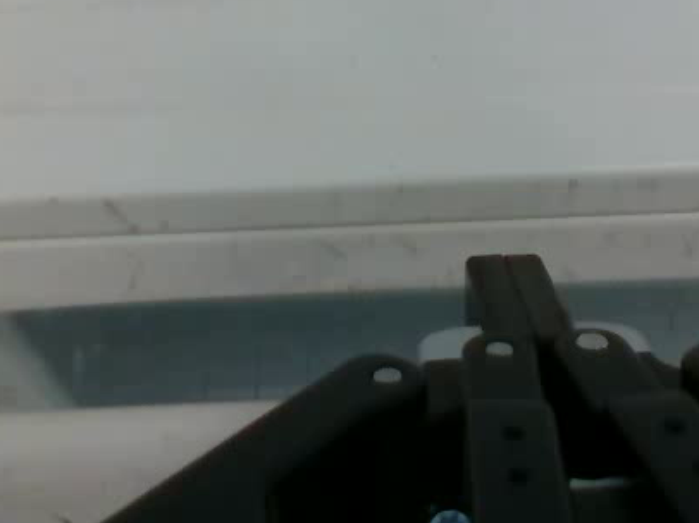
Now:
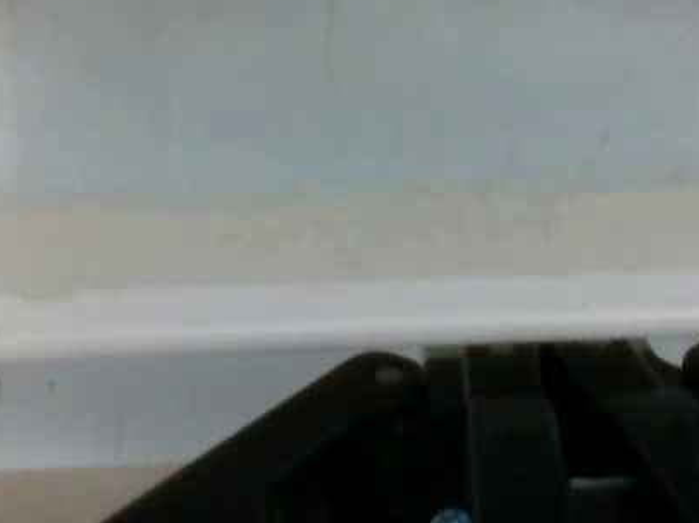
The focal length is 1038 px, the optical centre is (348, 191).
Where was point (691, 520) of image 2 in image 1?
on the gripper
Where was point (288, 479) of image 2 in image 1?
on the gripper
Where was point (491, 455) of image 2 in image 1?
on the gripper
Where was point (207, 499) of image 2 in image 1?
on the gripper
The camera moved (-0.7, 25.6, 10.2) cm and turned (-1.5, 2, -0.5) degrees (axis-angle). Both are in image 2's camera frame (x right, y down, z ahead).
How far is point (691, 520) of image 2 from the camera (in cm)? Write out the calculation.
In image 1: it moves with the camera, so can't triangulate
Depth by eye: about 10.1 cm
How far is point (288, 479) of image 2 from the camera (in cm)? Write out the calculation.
In image 1: it moves with the camera, so can't triangulate
Depth by eye: about 12.0 cm
